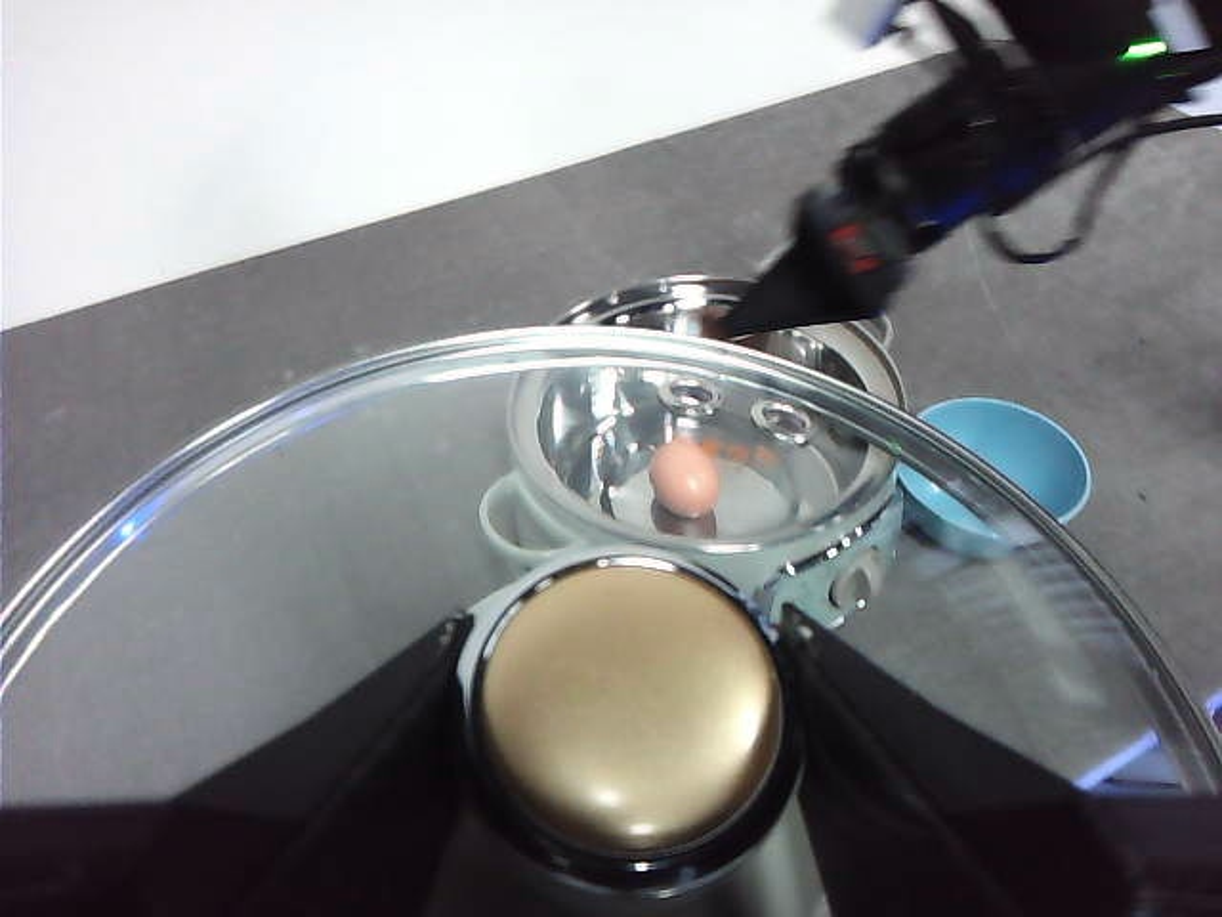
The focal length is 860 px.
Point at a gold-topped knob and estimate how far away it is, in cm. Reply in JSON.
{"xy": [631, 692], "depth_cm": 10.0}
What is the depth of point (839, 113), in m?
1.02
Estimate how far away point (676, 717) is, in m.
0.10
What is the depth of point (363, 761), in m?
0.09
